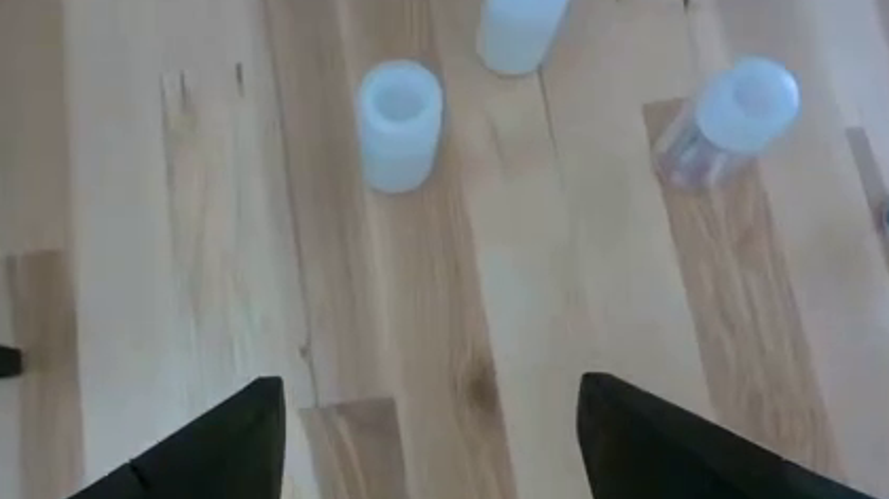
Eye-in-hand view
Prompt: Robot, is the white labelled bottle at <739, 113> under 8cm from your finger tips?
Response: No.

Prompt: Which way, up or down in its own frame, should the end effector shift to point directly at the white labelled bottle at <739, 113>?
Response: Up.

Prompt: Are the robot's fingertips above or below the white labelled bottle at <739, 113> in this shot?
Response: Below.

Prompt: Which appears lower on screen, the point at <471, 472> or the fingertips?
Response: The point at <471, 472>.

